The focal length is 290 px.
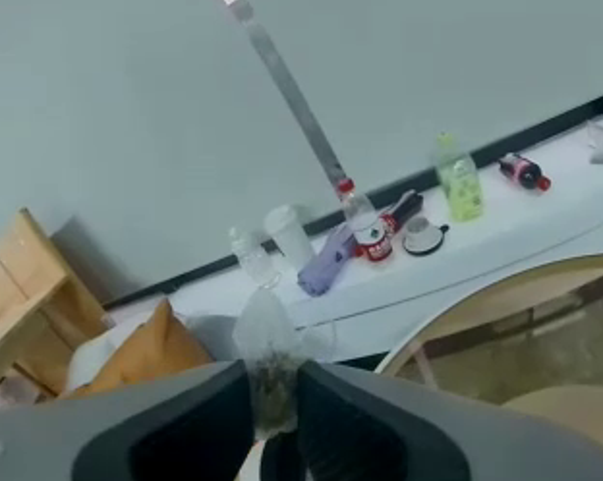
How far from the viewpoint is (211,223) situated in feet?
2.754

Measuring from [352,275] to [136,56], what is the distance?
2.548 ft

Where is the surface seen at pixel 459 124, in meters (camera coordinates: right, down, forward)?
(0.368, -0.262, 0.607)

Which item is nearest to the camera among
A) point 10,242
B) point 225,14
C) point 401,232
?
point 225,14

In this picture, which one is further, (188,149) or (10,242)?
(10,242)

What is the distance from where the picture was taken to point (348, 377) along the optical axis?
0.095 meters

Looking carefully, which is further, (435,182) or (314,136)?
(435,182)

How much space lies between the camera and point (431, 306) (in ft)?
2.284

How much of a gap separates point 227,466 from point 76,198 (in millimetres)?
1111

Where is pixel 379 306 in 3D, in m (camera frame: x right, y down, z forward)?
(0.193, 0.162, 0.707)

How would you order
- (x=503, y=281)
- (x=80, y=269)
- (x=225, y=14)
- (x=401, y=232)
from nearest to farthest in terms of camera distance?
(x=503, y=281), (x=225, y=14), (x=401, y=232), (x=80, y=269)

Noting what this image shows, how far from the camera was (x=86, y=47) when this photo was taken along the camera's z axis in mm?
580

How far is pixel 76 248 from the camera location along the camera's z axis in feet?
3.247

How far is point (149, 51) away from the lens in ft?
1.921

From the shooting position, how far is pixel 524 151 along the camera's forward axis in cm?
67.7

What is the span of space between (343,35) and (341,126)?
20.2cm

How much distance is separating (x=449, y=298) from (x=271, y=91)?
2.129ft

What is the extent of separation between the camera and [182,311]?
98.9 cm

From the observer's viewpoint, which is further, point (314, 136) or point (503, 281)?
point (314, 136)

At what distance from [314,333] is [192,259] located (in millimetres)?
461

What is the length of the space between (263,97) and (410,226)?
1.475ft

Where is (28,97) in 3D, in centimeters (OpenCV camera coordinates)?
(-89.9, -46.2, 66.6)

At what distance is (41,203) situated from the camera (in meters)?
0.897
